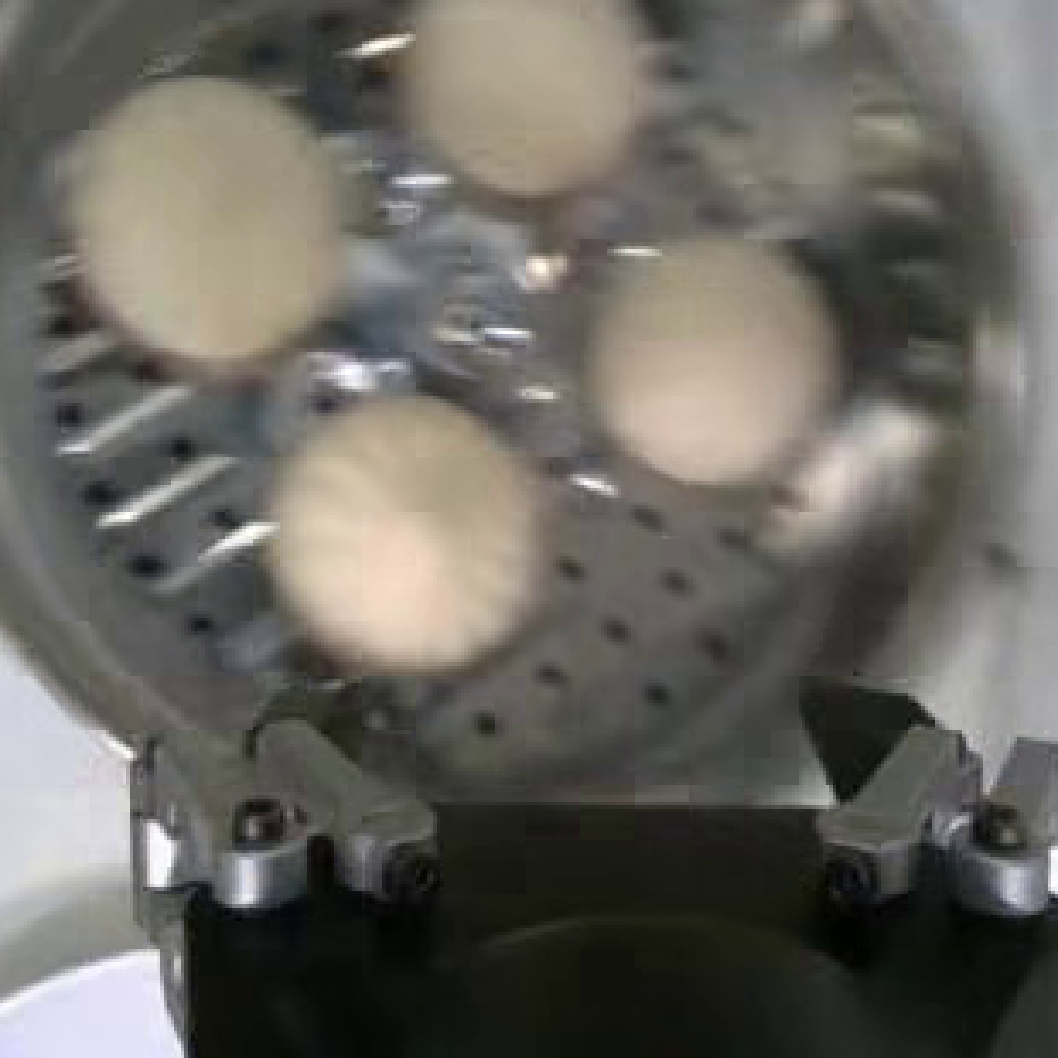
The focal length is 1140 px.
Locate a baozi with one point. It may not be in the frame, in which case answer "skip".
(407,530)

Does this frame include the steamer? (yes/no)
yes

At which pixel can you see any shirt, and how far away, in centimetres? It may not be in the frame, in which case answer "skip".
skip

